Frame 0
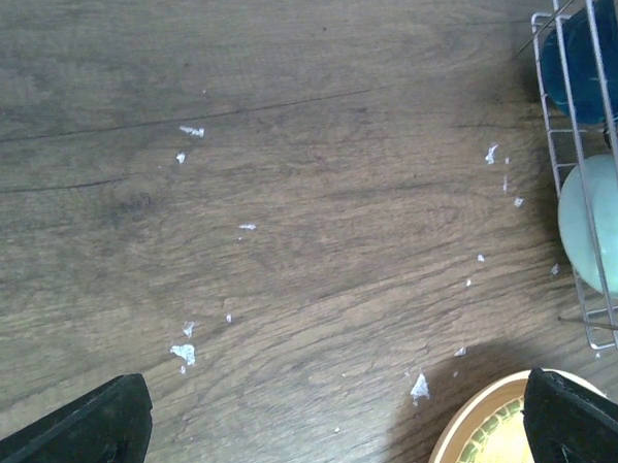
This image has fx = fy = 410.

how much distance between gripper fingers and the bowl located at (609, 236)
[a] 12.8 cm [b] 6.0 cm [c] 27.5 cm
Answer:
c
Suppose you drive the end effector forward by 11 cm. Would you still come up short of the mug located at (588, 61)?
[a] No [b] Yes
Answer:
b
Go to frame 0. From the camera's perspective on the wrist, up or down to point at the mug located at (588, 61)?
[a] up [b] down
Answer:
a
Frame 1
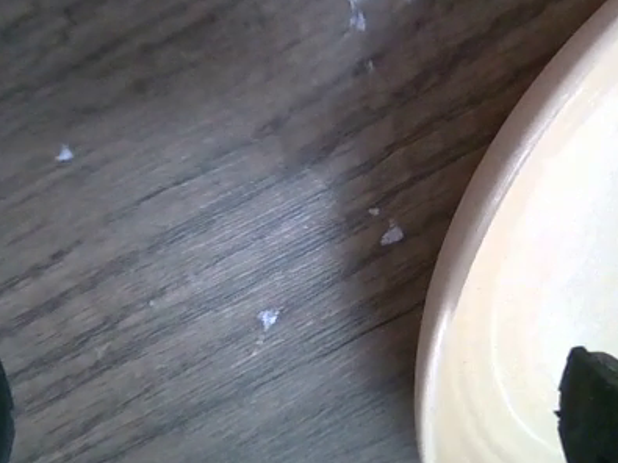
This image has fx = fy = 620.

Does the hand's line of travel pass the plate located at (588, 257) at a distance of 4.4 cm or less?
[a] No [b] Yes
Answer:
a
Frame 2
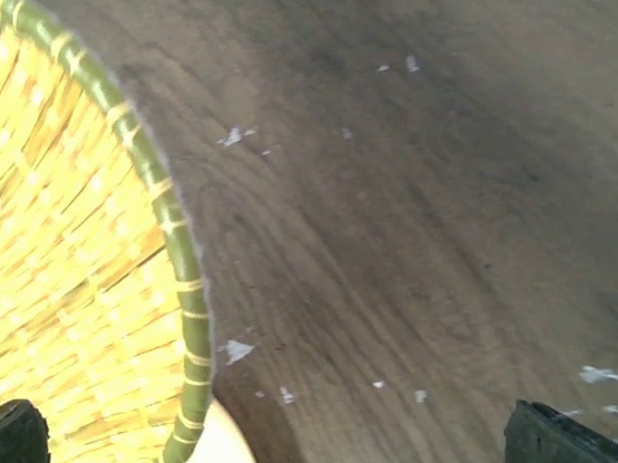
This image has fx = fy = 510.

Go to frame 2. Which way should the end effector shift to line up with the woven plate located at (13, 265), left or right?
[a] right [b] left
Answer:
b
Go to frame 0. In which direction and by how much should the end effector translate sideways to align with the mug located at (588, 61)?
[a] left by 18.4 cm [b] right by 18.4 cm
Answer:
b
